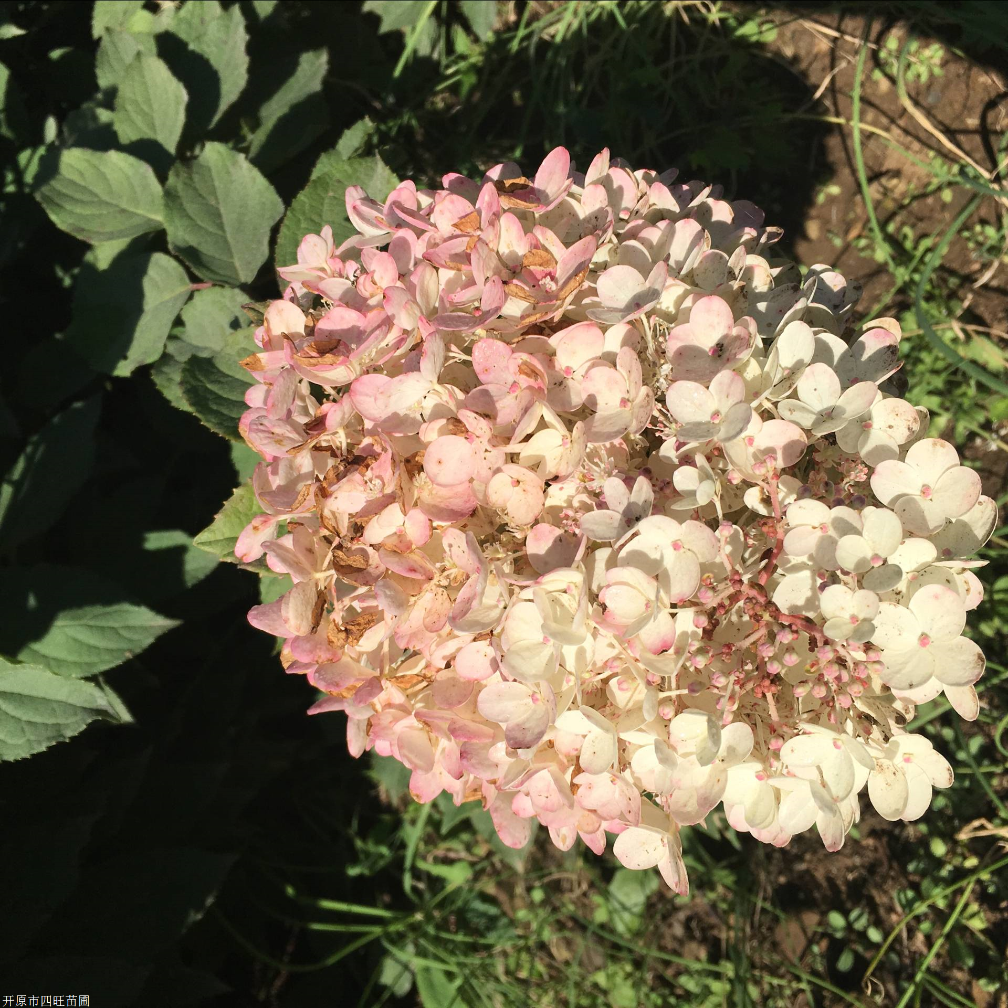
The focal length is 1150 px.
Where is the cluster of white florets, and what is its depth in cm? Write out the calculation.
Pixel: (606, 511)
Edges: (284, 275), (951, 771)
Span in the image = sqrt((951 - 284)**2 + (771 - 275)**2) = 831 px
True span ~ 18.6 cm
Distance from the camera = focal length * true span / span in the image = 1150 * 18.6 / 831 = 25.7 cm
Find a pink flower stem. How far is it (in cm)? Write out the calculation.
Pixel: (779, 530)
Edges: (765, 584), (776, 474)
Span in the image = sqrt((776 - 765)**2 + (584 - 474)**2) = 111 px
True span ~ 2.4 cm
Distance from the camera = focal length * true span / span in the image = 1150 * 2.4 / 111 = 24.9 cm
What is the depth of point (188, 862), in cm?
36.4
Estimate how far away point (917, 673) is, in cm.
24.5
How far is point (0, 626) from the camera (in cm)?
33.0
